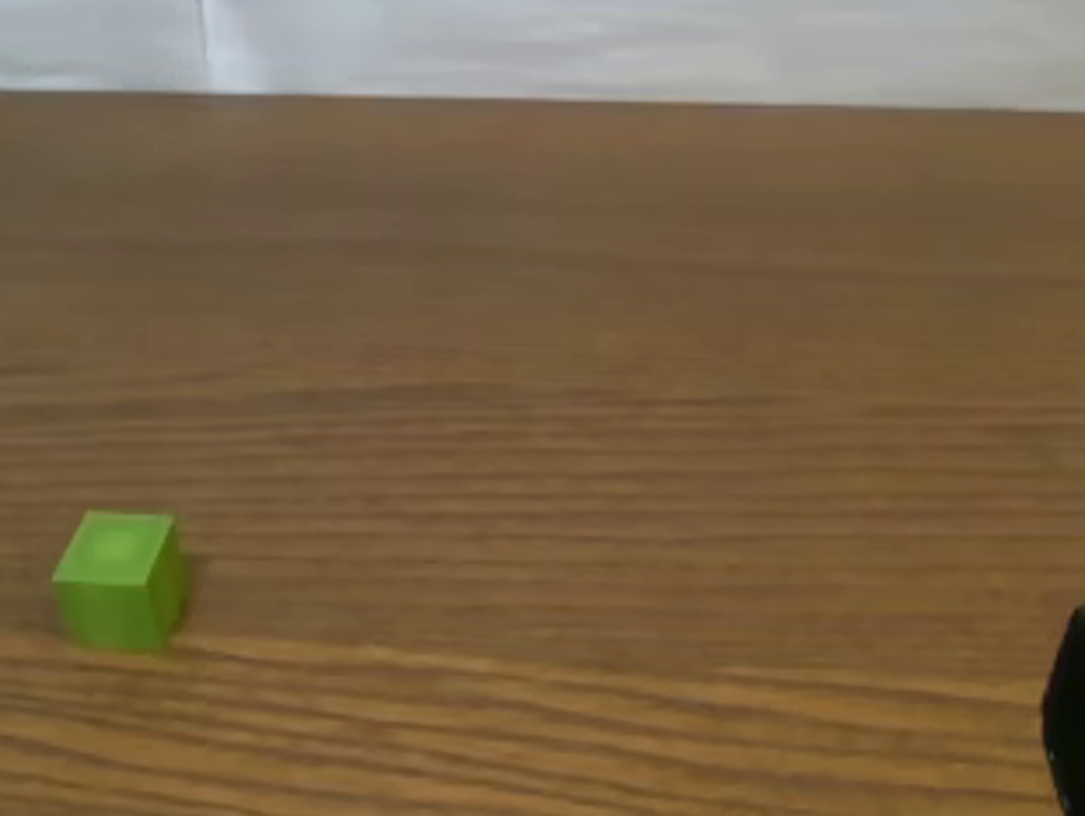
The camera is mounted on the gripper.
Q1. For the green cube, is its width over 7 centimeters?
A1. no

